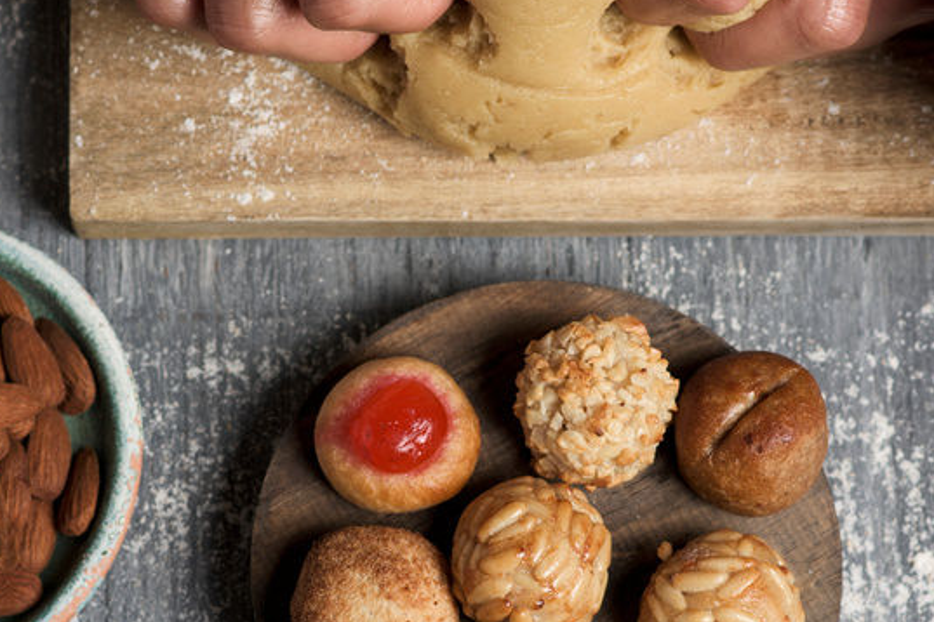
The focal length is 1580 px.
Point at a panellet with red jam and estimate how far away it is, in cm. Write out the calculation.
Pixel: (397, 435)
Endpoints: (313, 433), (480, 438)
Apparent size = √((480 − 313)² + (438 − 433)²) = 167 px
Real size ≈ 3.9 cm
Distance from the camera = focal length × real size / apparent size = 1580 × 3.9 / 167 = 36.9 cm
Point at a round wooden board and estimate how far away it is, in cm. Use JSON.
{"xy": [639, 516], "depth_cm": 38.2}
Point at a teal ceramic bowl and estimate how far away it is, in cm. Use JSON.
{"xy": [86, 431], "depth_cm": 38.8}
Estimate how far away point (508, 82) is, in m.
0.353
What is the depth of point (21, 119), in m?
0.405
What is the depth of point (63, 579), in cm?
37.1
